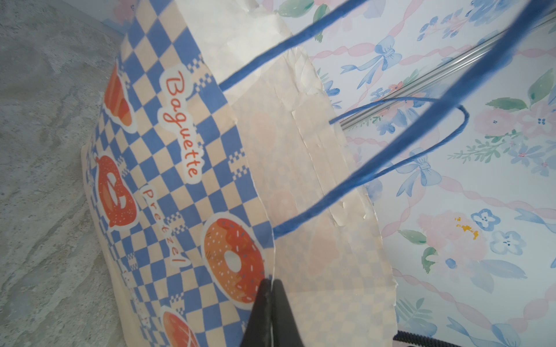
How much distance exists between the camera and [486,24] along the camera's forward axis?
0.601 metres

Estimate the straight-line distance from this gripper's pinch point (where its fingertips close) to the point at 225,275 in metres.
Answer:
0.032

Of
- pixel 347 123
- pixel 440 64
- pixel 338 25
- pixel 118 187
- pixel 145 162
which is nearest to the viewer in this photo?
pixel 145 162

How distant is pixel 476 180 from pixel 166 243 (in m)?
0.943

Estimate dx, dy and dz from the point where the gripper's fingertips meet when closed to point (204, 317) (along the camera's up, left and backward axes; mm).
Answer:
(-36, 46, -31)

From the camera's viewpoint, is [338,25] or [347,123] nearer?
[338,25]

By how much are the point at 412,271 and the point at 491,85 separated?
0.682 metres

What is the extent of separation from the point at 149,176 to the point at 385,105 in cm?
98.6

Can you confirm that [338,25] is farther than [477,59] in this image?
No

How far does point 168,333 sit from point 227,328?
80 millimetres

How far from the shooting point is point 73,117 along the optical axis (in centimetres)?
26.5

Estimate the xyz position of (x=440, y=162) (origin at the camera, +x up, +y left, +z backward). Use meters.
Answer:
(0.049, -0.635, -0.739)

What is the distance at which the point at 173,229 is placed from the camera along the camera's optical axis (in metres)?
0.129

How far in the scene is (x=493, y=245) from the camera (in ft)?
2.047

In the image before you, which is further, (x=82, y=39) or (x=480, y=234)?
(x=480, y=234)

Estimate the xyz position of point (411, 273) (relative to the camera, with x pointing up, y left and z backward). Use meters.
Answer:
(-0.354, -0.533, -0.752)

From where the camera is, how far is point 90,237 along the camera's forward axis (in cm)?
23.9

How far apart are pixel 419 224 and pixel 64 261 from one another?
3.181 feet

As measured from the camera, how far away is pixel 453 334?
65.7 centimetres

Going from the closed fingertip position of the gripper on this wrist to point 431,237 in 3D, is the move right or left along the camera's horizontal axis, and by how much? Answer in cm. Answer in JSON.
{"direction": "right", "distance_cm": 59.1}

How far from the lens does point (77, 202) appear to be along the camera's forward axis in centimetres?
24.1

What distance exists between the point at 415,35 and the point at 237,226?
0.777m

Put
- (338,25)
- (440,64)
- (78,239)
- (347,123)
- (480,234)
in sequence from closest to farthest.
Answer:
(78,239)
(338,25)
(480,234)
(440,64)
(347,123)

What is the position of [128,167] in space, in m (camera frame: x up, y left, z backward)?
(0.006, 0.104, -0.138)

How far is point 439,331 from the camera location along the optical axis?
68.2 centimetres

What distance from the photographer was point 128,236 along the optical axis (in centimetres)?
17.0

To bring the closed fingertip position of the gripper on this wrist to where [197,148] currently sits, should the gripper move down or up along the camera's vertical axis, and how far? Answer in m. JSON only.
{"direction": "up", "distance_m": 0.064}
